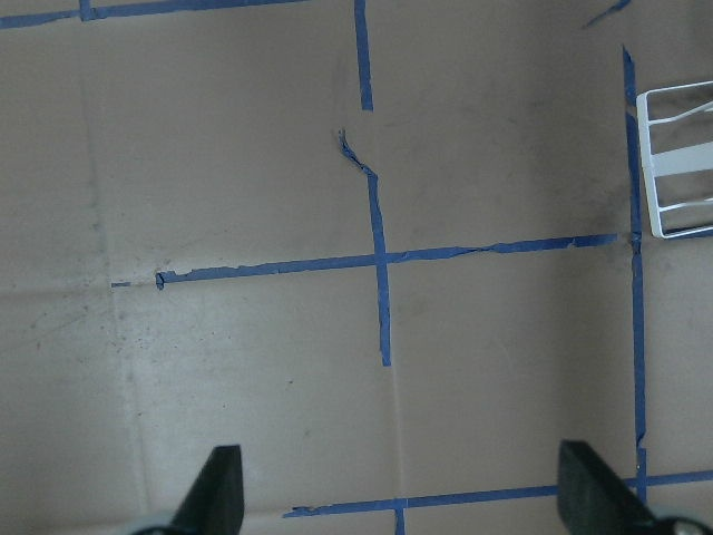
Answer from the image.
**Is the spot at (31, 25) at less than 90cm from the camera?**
yes

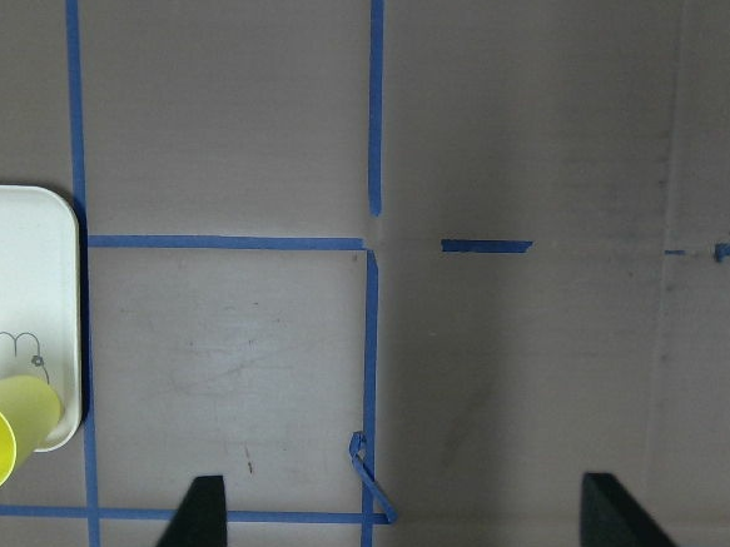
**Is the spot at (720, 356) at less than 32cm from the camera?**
no

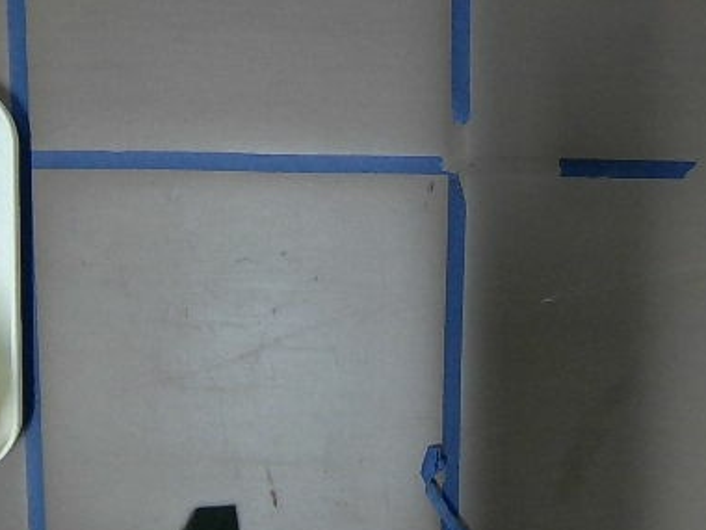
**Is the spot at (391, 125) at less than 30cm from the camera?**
no

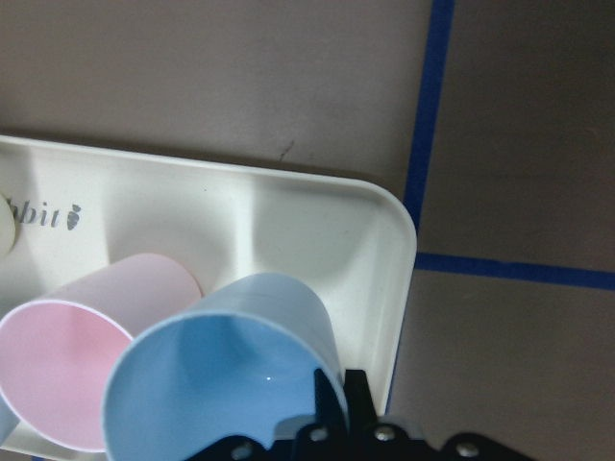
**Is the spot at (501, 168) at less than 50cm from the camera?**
yes

